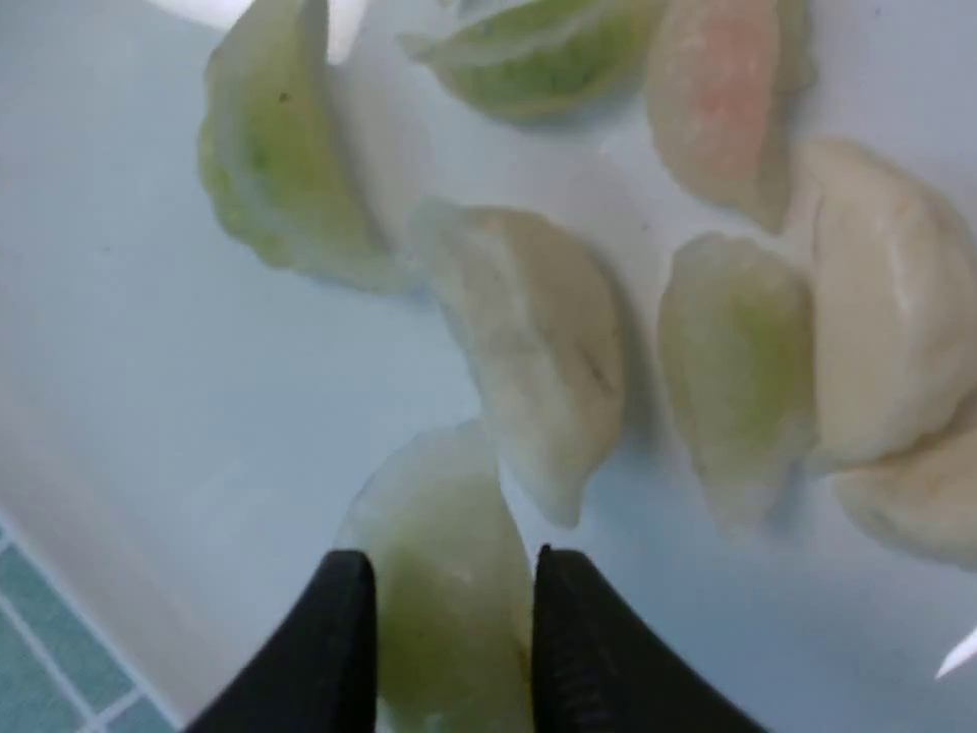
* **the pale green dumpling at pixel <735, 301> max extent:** 57mm.
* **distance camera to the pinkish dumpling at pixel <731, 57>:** 158mm.
